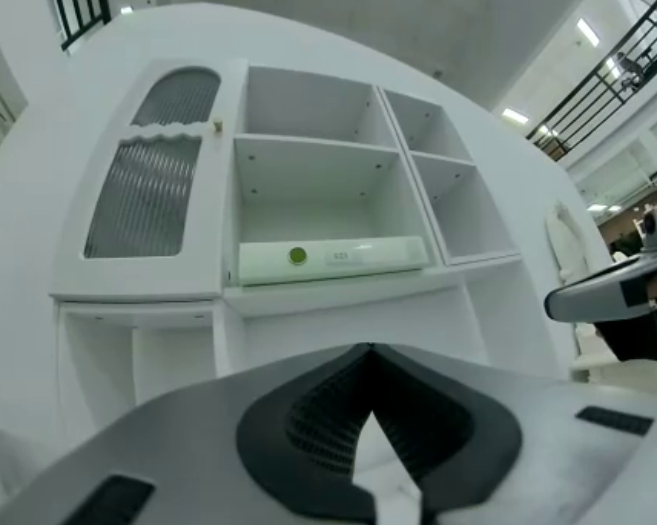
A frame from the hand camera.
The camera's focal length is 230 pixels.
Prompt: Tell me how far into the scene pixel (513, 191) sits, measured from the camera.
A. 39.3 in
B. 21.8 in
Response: A. 39.3 in

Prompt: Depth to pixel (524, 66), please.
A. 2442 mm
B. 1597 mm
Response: A. 2442 mm

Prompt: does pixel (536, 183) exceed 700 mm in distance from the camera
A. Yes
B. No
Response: A. Yes

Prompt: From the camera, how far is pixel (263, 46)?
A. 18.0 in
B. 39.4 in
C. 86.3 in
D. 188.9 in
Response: B. 39.4 in

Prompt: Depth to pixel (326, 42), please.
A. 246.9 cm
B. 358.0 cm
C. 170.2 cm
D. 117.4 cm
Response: D. 117.4 cm

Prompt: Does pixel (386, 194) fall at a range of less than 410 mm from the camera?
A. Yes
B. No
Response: B. No

